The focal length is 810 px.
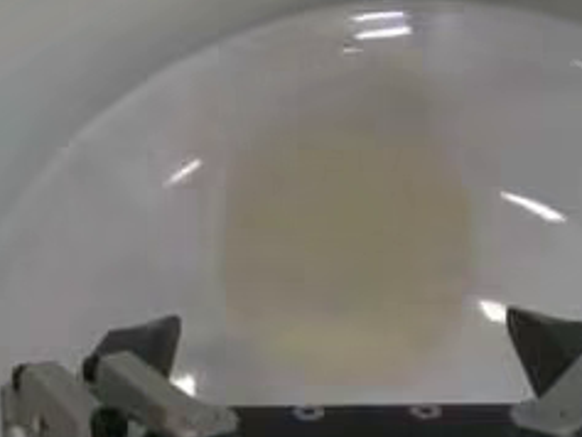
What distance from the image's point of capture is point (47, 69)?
26.1 centimetres

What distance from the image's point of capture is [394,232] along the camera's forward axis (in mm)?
263

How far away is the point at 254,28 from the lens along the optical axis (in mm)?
242

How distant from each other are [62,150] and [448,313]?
0.136 m

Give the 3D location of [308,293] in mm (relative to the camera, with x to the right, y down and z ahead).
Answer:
(6, 24, 265)

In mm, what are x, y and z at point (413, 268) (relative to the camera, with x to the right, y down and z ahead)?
(40, 16, 266)

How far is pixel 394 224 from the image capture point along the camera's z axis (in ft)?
0.863

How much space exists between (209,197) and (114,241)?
3.2cm

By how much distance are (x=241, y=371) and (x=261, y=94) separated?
0.296 ft

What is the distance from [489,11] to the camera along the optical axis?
243mm

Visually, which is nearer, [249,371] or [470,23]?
[470,23]

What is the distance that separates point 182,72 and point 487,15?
95mm

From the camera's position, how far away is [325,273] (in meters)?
0.265

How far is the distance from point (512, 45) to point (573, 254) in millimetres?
72

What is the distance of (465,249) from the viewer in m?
0.265

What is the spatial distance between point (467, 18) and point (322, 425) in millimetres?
138

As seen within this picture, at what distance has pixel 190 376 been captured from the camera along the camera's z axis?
267mm

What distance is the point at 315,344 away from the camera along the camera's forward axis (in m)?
0.268

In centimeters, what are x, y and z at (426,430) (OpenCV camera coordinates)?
(2.6, 4.1, 16.0)
